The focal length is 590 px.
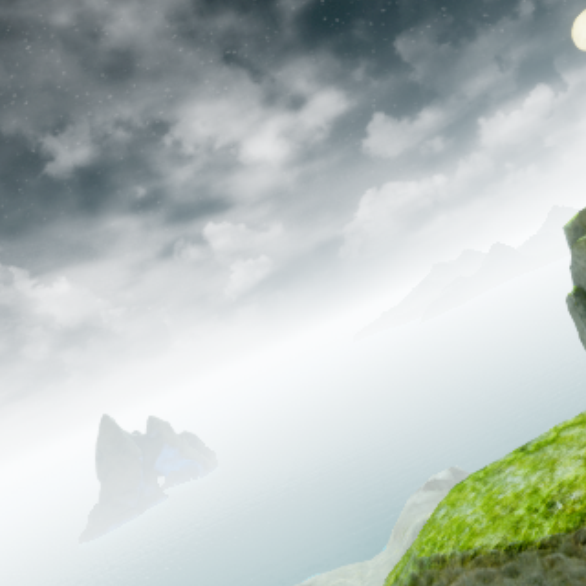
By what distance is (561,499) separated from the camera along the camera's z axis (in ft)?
6.73

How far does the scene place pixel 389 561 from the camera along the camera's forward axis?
71.2 meters

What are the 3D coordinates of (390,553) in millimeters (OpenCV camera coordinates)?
(13047, 34417, 73456)

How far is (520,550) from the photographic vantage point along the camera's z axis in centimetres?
199

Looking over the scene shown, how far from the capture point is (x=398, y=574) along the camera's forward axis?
2.61 metres

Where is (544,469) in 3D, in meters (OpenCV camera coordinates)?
(1.06, 0.75, 2.33)

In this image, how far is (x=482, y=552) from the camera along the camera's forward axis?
212 cm

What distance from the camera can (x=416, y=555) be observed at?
2445 millimetres

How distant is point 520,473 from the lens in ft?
7.97

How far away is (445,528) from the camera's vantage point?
94.9 inches

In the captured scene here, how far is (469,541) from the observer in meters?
2.22
